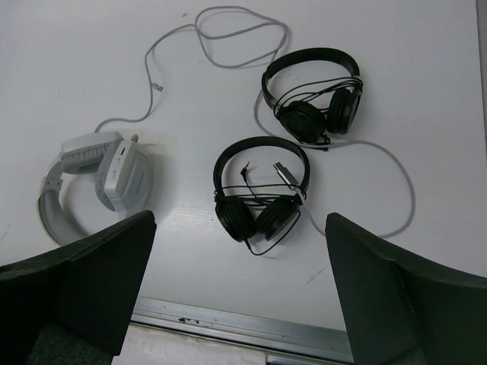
- Can you estimate how wide the headphones at (307, 122) actually is?
- 140 millimeters
- What's the range from the camera to the headphones at (307, 122)?
- 435 millimeters
